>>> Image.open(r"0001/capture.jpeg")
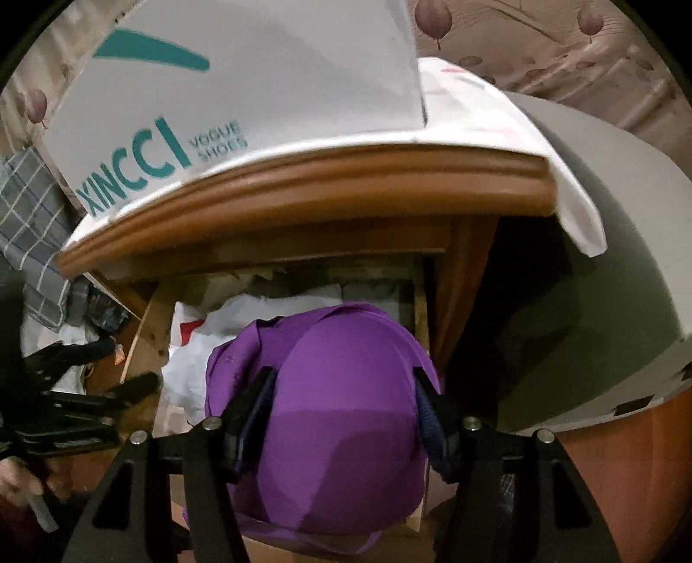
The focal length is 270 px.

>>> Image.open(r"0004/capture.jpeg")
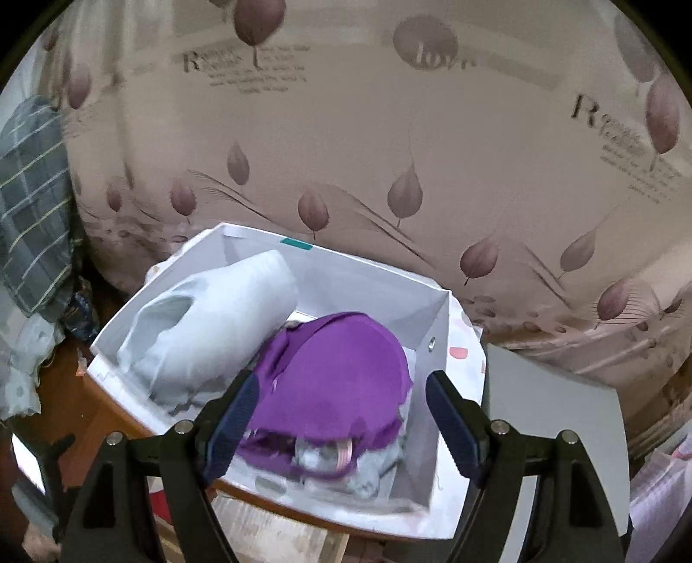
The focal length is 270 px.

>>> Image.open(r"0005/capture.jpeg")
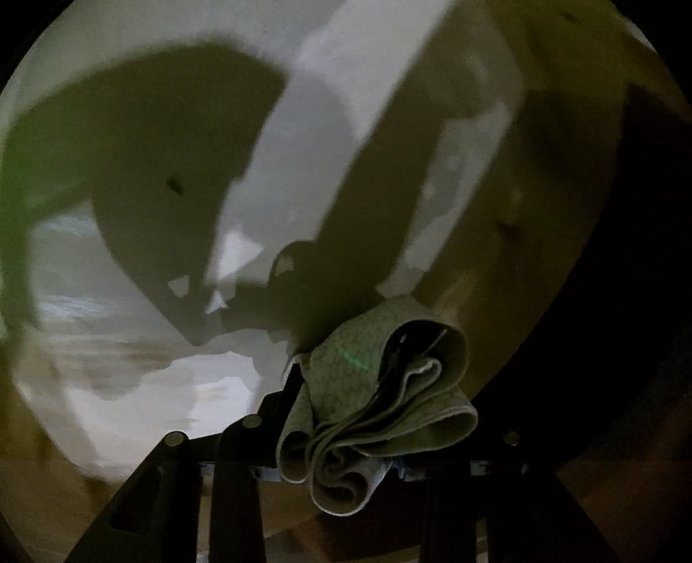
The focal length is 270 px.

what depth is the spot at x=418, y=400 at roughly 71 mm
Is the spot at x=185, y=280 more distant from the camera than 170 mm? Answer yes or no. no
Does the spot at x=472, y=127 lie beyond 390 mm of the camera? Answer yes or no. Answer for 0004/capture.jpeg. no
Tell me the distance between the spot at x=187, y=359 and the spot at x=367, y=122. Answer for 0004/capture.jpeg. roughly 342 mm
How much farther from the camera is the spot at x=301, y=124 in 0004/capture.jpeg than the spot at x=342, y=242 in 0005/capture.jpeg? 212 mm
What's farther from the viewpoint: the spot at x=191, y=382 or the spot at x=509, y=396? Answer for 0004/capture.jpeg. the spot at x=509, y=396
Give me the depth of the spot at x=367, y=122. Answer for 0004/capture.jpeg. roughly 296 mm
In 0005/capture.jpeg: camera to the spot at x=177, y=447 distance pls roughly 62 mm
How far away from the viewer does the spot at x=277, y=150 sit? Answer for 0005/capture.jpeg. roughly 70 mm
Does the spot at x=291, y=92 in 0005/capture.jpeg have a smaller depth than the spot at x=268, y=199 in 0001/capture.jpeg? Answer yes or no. yes
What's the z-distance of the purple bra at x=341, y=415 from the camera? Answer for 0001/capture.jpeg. roughly 87 mm
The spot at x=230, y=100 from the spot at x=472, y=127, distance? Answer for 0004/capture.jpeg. roughly 357 mm
